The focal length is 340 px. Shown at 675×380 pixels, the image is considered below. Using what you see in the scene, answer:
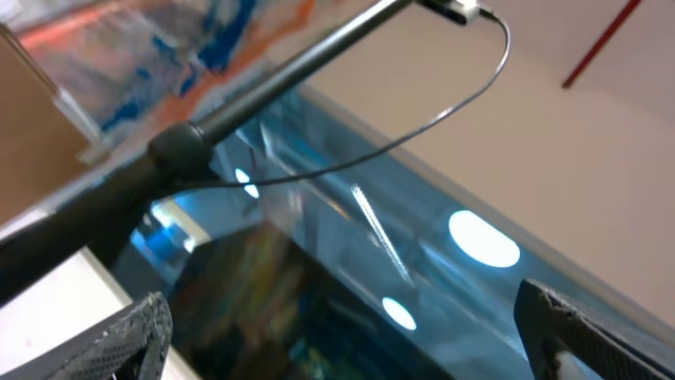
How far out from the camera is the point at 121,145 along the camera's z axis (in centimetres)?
110.3

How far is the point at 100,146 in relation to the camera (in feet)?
3.43

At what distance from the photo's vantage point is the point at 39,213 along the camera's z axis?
1.02 meters

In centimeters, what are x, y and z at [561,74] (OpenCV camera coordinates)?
(145.2, -73.0, 216.8)

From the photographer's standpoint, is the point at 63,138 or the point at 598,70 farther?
the point at 598,70

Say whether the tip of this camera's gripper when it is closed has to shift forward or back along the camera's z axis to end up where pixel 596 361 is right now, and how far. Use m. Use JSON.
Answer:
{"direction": "back", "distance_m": 0.026}

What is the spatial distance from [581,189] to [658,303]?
0.76 metres

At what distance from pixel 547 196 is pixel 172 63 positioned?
225.6cm

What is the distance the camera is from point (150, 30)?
96.1 cm

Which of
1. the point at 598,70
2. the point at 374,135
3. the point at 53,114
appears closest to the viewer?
the point at 53,114

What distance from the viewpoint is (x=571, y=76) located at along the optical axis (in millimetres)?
2089

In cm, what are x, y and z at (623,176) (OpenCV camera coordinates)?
(175.1, -7.1, 205.0)

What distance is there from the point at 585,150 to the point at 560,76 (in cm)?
50.0

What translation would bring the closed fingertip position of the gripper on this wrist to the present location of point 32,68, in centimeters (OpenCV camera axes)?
(-70.8, -31.7, 70.0)

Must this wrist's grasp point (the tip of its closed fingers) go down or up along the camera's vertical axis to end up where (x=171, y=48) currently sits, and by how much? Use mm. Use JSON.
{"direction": "up", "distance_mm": 465}

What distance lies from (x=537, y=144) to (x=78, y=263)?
2.48 meters

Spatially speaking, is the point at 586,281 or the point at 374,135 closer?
the point at 586,281

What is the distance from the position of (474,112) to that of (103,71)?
220.3cm

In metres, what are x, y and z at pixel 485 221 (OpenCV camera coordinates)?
(1.103, 0.237, 2.489)

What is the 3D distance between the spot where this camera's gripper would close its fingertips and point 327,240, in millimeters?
3450

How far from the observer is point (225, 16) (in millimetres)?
1127

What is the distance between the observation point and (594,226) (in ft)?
6.90

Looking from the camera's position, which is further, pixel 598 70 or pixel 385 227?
pixel 385 227

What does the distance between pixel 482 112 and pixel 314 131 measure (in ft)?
4.86

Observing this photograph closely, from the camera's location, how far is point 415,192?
2849 millimetres

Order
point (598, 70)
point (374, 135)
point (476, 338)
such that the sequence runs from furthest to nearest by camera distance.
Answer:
1. point (476, 338)
2. point (374, 135)
3. point (598, 70)

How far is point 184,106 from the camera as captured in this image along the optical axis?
47.51 inches
